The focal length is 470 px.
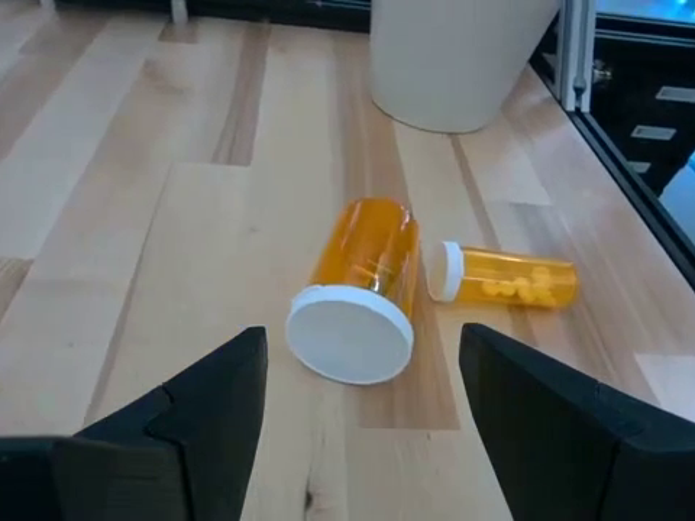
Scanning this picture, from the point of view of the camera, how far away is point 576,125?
358 mm

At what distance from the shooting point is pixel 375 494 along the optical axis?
0.154m

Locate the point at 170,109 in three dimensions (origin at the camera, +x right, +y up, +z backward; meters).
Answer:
(-0.114, 0.097, -0.295)

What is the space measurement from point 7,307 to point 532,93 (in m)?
0.385

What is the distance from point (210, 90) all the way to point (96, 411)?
235 mm

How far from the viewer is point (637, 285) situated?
9.64 inches

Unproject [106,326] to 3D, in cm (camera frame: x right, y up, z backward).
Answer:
(-9.6, -2.6, -18.1)

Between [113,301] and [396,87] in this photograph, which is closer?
[113,301]

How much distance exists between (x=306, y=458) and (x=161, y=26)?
0.369 metres

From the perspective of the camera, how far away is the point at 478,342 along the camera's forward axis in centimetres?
9.7

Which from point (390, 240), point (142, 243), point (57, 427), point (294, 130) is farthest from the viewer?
point (294, 130)

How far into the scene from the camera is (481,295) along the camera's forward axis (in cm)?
21.1

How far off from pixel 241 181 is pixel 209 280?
0.073 m

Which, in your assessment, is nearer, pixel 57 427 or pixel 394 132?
pixel 57 427

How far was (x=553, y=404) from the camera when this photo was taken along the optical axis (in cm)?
7.2

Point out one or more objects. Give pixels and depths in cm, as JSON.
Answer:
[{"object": "white pot", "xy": [461, 58], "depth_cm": 28.3}, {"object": "slimmer bottle", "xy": [506, 275], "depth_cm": 21.1}, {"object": "larger bottle", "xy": [358, 275], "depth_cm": 16.8}]

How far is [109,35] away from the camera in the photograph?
1.168ft

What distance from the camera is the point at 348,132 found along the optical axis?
0.306 metres
